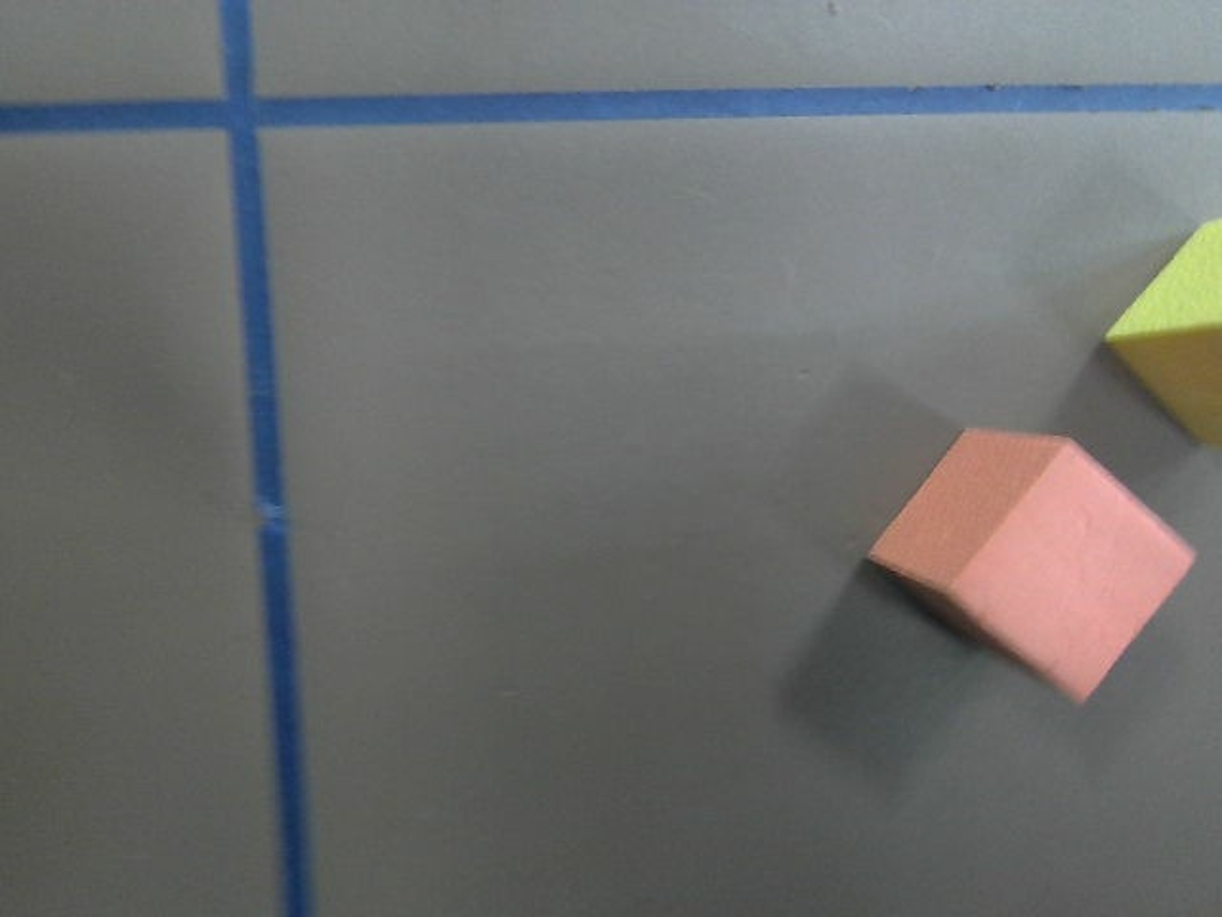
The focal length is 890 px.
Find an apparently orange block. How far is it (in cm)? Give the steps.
Position in the image: (1020, 539)
Edges: (935, 471), (1138, 632)
Span in the image = √((1138 − 935)² + (632 − 471)²) = 259 px
Actual span ≈ 8.3 cm
Depth = focal length × actual span ÷ span in the image = 890 × 8.3 ÷ 259 = 28.5 cm
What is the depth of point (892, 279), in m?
0.328
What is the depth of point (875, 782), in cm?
33.9
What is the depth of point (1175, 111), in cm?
33.8
